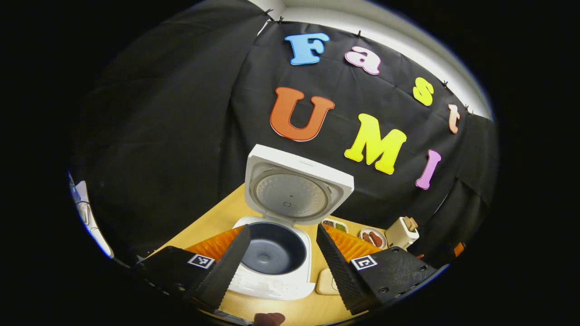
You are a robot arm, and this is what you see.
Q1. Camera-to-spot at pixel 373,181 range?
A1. 70.3 centimetres.

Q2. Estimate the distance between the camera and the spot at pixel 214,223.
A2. The depth is 43.9 centimetres.

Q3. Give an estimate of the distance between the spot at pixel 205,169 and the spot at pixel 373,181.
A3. That's roughly 93.7 centimetres.

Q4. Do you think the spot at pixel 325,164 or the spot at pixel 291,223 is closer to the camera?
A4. The spot at pixel 291,223 is closest.

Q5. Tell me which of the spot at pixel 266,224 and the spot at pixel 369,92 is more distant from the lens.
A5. Looks like the spot at pixel 369,92.

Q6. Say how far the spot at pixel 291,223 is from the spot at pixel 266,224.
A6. That's roughly 7.2 centimetres.

